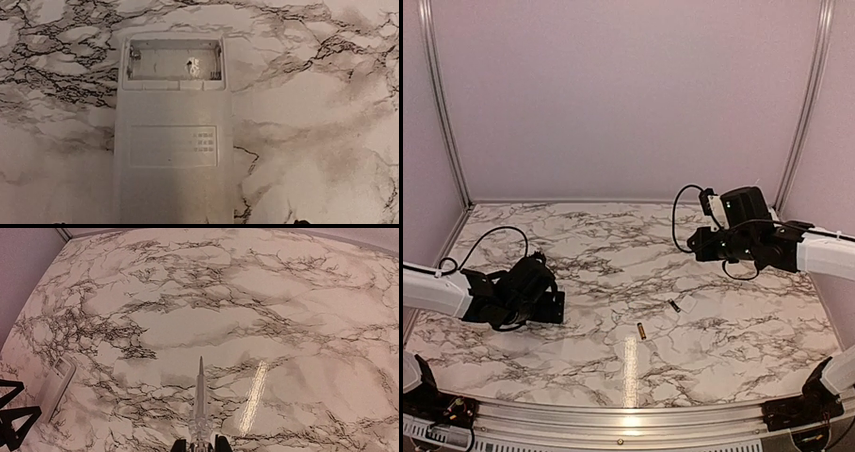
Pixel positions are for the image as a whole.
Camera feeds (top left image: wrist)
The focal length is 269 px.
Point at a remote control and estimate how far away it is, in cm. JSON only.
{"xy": [173, 217], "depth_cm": 10.7}
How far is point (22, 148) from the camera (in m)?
0.132
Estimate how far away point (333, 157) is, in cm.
13.2
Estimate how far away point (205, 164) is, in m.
0.113
